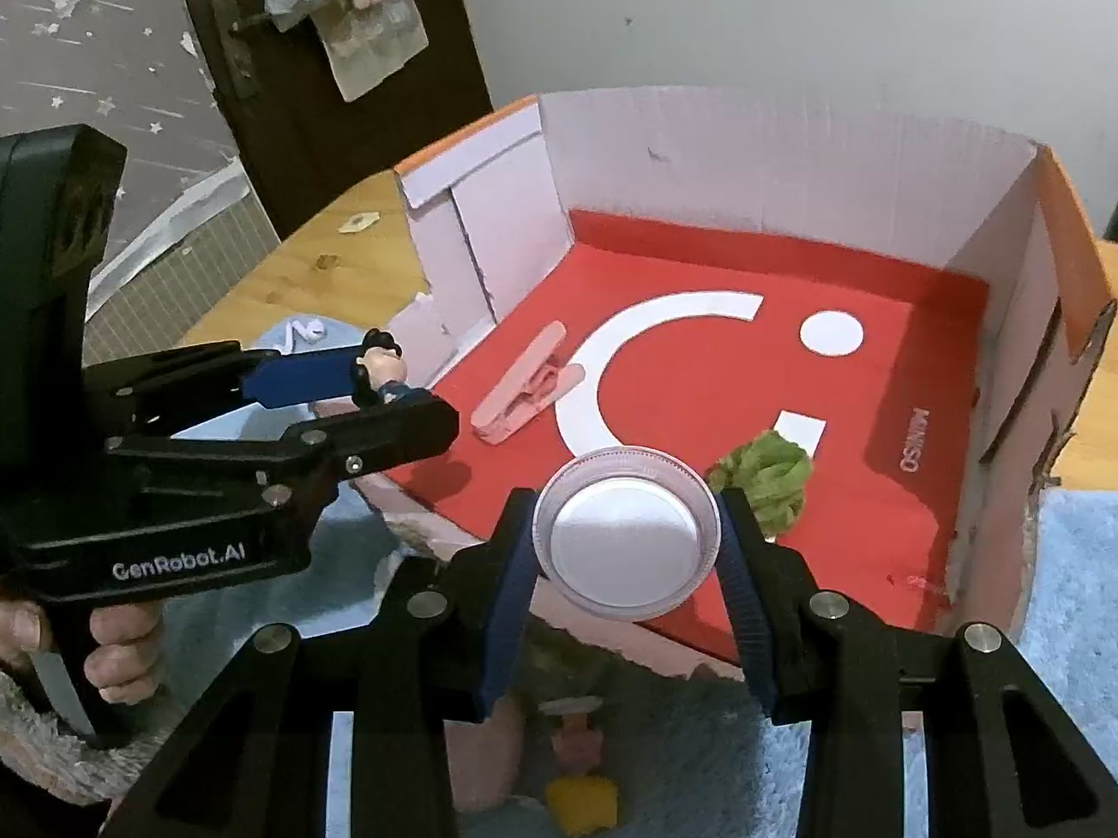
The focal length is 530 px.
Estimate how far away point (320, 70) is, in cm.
95.8
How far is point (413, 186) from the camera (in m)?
0.23
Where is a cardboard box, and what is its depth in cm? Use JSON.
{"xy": [944, 194], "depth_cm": 20.3}
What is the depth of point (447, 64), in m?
1.29
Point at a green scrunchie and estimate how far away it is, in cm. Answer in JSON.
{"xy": [772, 469], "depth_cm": 17.8}
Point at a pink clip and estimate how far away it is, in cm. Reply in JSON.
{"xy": [534, 380], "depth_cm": 24.3}
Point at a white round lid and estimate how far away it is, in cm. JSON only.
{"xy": [625, 523], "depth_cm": 11.9}
